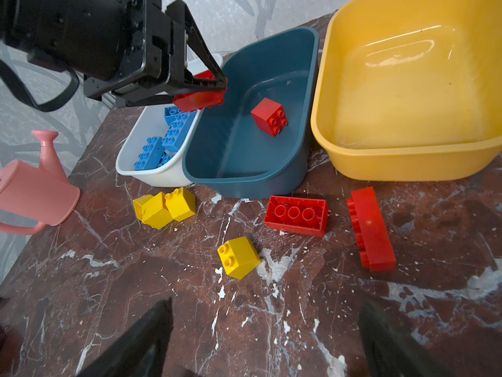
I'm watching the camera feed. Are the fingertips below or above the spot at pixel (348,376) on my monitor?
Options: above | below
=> above
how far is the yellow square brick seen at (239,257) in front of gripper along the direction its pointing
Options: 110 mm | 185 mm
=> 110 mm
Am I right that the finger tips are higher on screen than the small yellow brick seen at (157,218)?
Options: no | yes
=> no
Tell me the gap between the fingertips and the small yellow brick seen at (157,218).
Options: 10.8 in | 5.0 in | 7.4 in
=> 10.8 in
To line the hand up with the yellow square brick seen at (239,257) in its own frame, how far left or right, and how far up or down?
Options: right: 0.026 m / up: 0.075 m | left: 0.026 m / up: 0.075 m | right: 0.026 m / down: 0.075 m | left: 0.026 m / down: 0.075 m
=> left: 0.026 m / down: 0.075 m
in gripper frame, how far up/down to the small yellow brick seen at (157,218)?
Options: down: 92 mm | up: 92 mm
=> down: 92 mm
